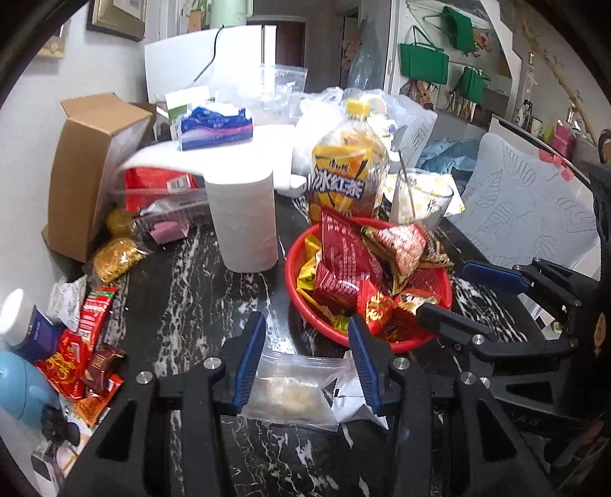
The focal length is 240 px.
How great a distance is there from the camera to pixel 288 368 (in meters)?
0.175

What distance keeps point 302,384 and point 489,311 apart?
28.8cm

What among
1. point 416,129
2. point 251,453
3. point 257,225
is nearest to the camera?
point 251,453

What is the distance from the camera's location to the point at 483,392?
0.170 feet

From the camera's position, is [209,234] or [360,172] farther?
[209,234]

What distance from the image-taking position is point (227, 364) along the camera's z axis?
0.252 feet

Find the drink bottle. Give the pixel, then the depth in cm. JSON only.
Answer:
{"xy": [346, 180], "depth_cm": 27.3}

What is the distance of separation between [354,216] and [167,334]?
27.3 centimetres

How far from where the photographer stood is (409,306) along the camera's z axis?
0.577ft

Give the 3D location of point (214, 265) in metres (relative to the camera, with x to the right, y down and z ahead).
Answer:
(-0.124, 0.009, 0.306)

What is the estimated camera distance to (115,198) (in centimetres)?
29.3

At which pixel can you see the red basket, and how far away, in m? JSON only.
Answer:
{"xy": [435, 283], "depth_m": 0.230}

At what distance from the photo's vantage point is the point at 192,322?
24.1cm

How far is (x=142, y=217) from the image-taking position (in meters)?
0.313

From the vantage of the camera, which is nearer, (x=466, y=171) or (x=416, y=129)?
(x=416, y=129)

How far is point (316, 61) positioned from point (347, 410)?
145.78 inches

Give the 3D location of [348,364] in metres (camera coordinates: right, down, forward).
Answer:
(0.039, 0.094, 0.190)

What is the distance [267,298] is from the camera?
272 millimetres

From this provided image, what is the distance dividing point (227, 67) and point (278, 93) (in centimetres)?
39.9
